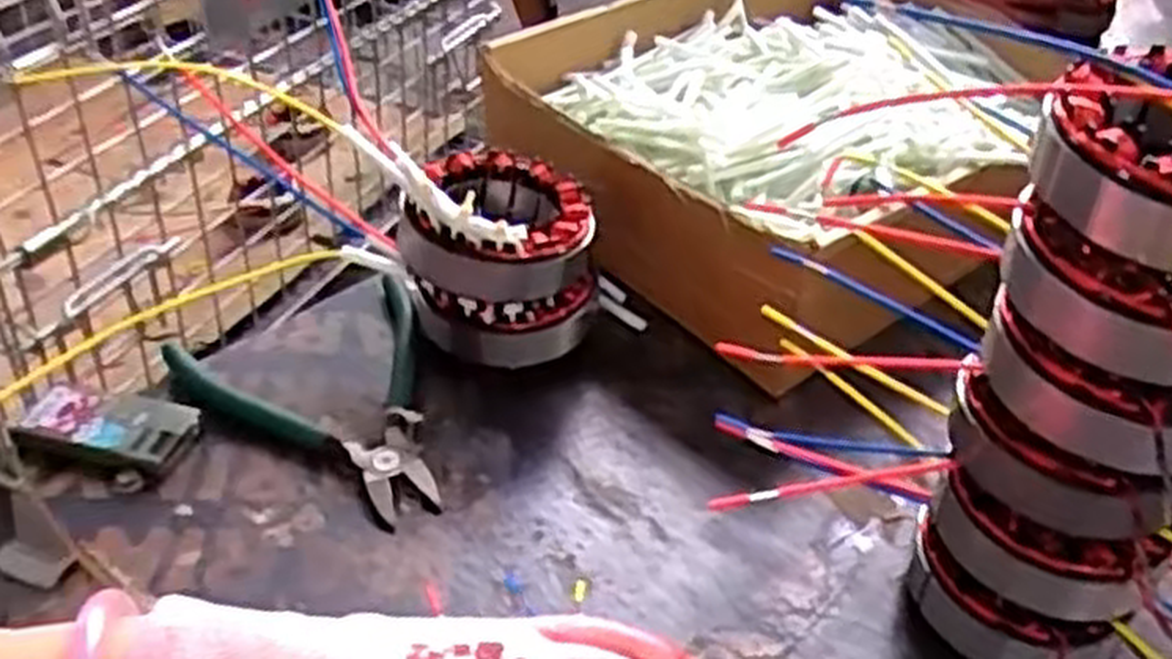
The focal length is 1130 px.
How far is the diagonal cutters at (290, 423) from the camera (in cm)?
50.3
